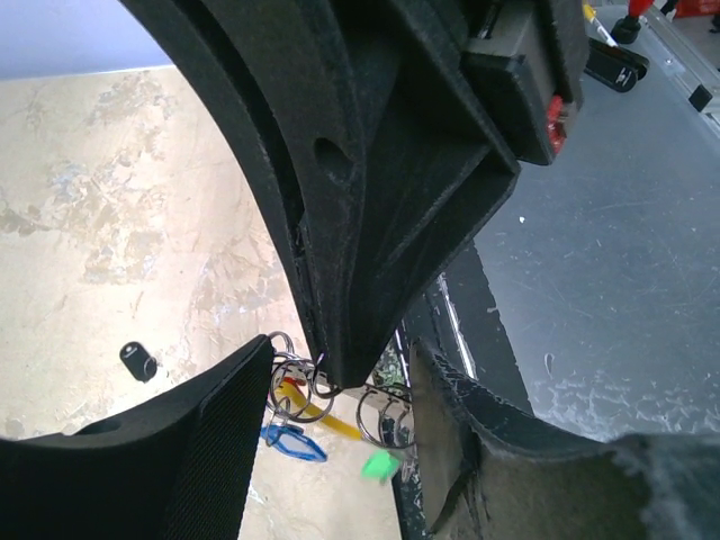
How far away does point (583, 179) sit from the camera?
0.559 meters

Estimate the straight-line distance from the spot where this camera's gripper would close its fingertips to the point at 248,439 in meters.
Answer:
0.048

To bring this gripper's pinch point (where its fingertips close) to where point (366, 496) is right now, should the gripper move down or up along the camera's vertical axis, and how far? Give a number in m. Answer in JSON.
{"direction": "down", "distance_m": 0.165}

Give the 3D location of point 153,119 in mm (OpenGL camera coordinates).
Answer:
(-300, 218, -614)

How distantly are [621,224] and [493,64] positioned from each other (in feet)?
1.730

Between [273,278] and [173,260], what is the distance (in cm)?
11.8

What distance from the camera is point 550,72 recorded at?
92 mm

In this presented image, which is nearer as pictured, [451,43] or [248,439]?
[451,43]

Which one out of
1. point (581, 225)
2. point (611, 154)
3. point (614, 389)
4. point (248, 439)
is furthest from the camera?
point (611, 154)

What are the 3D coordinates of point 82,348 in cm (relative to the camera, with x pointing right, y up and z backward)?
(-28.4, -7.5, -43.5)

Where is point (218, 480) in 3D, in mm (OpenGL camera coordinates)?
(-29, -41, -85)

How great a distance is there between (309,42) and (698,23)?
137.9cm

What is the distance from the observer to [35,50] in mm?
677

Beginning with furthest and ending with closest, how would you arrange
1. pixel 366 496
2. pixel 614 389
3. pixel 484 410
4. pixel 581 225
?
1. pixel 581 225
2. pixel 614 389
3. pixel 366 496
4. pixel 484 410

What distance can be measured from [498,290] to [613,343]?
4.90 inches

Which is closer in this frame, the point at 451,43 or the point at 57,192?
the point at 451,43

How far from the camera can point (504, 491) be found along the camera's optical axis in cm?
5.1

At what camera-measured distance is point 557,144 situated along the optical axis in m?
0.111

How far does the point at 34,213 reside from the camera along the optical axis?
0.522 m

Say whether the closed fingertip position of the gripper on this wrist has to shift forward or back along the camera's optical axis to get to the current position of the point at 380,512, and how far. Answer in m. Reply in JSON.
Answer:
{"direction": "forward", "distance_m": 0.216}

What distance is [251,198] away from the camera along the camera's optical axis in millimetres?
542

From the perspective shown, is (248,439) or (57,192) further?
(57,192)

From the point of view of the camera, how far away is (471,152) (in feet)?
0.342

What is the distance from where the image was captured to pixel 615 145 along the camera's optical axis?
594 millimetres

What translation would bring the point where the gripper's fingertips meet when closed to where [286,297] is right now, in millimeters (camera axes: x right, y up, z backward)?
(-77, -1, -322)

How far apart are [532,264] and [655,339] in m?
0.142

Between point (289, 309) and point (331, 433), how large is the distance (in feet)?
0.441
